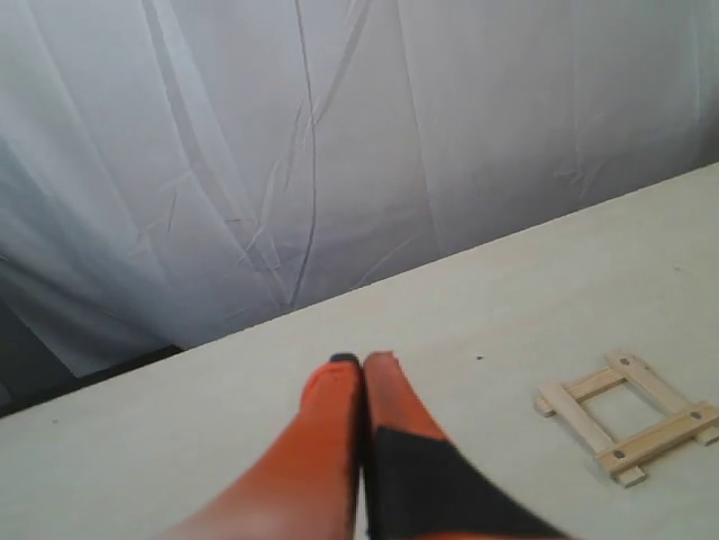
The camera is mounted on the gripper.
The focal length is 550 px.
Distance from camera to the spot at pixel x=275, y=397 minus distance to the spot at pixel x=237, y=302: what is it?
-10.2 inches

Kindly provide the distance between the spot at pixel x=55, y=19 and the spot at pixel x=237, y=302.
16.8 inches

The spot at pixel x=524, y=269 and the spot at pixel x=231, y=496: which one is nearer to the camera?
The spot at pixel x=231, y=496

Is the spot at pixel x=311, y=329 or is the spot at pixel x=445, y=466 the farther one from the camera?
The spot at pixel x=311, y=329

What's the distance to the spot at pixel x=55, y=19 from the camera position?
23.7 inches

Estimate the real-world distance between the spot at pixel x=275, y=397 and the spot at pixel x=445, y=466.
20.7 inches

